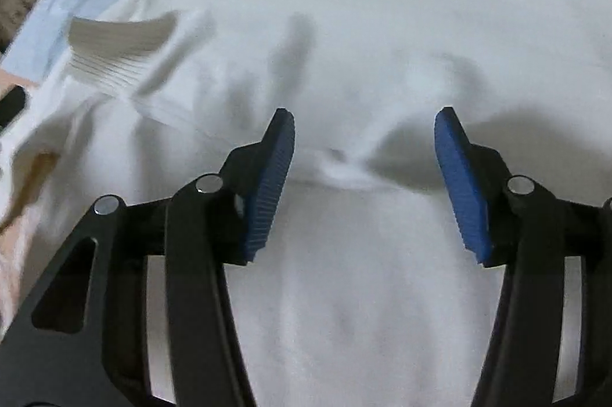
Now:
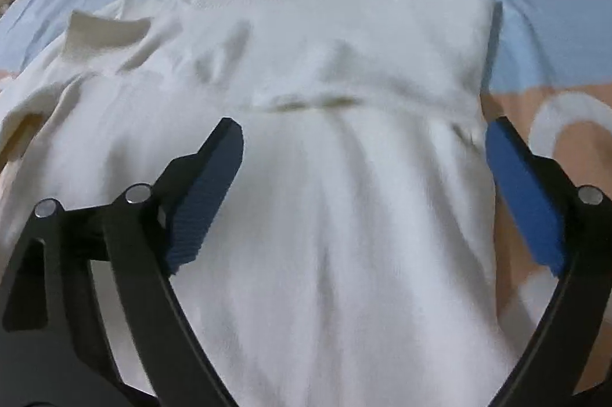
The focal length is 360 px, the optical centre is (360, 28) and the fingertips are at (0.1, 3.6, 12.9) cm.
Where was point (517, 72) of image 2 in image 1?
out of view
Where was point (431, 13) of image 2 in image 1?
[593, 8]
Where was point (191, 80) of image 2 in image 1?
[224, 125]
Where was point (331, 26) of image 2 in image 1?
[440, 28]
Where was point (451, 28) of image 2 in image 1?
out of view
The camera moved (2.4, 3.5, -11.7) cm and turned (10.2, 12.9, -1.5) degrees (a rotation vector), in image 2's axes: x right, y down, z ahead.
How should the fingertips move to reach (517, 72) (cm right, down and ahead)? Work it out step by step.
In image 1: out of view, so can't triangulate
Depth ≈ 25.4 cm
Right of the camera ≈ 12.0 cm
Down from the camera ≈ 3.4 cm
Offset = (right, down, depth) - fingertips = (12.0, 3.4, 25.4) - (0.1, 3.6, 12.9) = (11.9, -0.2, 12.5) cm
Would closing now pinch that exact spot? no
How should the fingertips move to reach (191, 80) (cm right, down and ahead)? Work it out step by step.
In image 1: (224, 125)
Lens distortion: large, but it mostly cancels out here
Corrected for the turn = (224, 125) rotated by (-10.2, -12.9, 1.5) degrees = (102, 211)
Parallax in y = 211 - 80 = 131 px
Pixels from centre = 211 - 28 = 183 px
Depth = (focal length * move down - pixels from centre * move ahead) / parallax = (360 * 3.5 - 183 * (-11.7)) / 131 = (1260 - (-2141.1)) / 131 = 3401.1 / 131 = 26.0 cm
Right of the camera ≈ -13.3 cm
Down from the camera ≈ 4.1 cm
Offset = (right, down, depth) - fingertips = (-13.3, 4.1, 26.0) - (0.1, 3.6, 12.9) = (-13.4, 0.5, 13.1) cm
Would closing now pinch that exact spot? no
